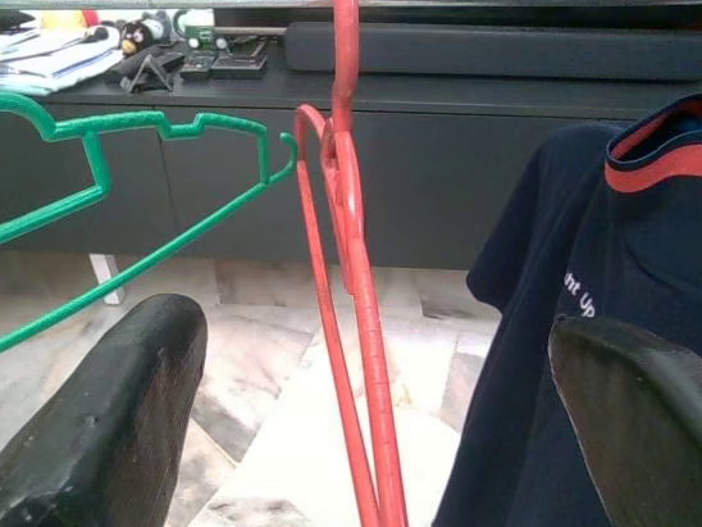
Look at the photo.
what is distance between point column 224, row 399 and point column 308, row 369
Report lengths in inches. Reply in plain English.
A string stretched from point column 224, row 399 to point column 308, row 369 would measure 7.3 inches.
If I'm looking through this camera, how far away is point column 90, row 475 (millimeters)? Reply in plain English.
From the viewpoint of this photo, point column 90, row 475 is 55 millimeters away.
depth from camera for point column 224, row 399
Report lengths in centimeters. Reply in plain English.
The range from the camera to point column 224, row 399 is 105.3 centimeters.
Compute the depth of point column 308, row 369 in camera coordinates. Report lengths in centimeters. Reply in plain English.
Point column 308, row 369 has a depth from the camera of 113.1 centimeters.
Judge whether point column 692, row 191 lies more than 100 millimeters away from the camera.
Yes
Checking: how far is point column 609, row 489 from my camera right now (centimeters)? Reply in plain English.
From the viewpoint of this photo, point column 609, row 489 is 8.5 centimeters away.
